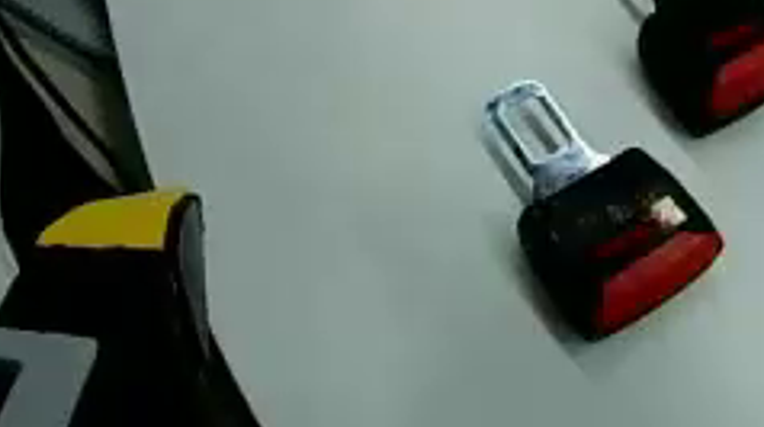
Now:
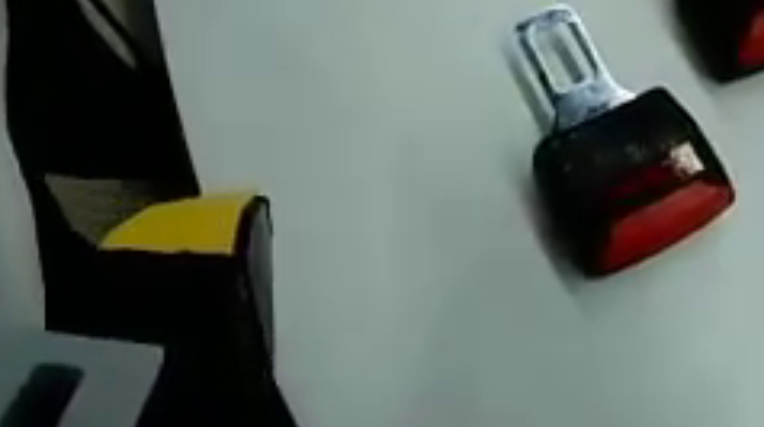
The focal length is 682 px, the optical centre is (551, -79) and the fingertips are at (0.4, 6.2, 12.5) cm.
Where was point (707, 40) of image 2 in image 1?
[676, 97]
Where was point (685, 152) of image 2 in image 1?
[666, 205]
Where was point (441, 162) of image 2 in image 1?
[422, 238]
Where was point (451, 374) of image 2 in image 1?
out of view
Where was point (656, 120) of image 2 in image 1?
[634, 178]
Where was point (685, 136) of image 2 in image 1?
[665, 190]
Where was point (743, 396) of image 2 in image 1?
out of view
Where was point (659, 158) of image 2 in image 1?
[642, 215]
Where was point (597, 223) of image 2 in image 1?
[588, 284]
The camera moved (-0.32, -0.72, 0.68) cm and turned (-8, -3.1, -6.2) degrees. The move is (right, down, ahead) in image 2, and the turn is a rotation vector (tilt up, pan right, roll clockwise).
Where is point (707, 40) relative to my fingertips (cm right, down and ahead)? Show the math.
Same point in image 1: (676, 97)
Lens distortion: too large to triangulate
Depth ≈ 23.5 cm
Right of the camera ≈ 5.5 cm
Down from the camera ≈ 4.2 cm
Offset = (right, down, depth) − fingertips = (5.5, 4.2, 23.5) − (0.4, 6.2, 12.5) = (5.1, -2.0, 11.0) cm
Between the fingers? no
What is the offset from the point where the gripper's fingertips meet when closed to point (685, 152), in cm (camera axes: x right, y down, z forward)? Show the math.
Same point in image 1: (666, 205)
Lens distortion: too large to triangulate
Depth ≈ 19.7 cm
Right of the camera ≈ 4.1 cm
Down from the camera ≈ 7.1 cm
Offset = (right, down, depth) − fingertips = (4.1, 7.1, 19.7) − (0.4, 6.2, 12.5) = (3.7, 0.9, 7.2) cm
Between the fingers? no
